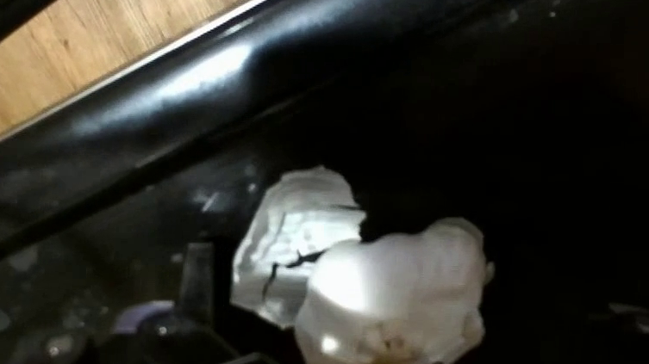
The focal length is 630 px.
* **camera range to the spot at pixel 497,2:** 16 centimetres.
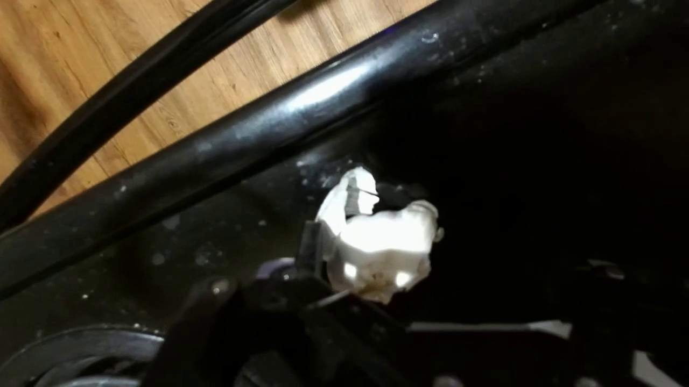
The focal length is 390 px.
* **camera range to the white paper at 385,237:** 15 centimetres.
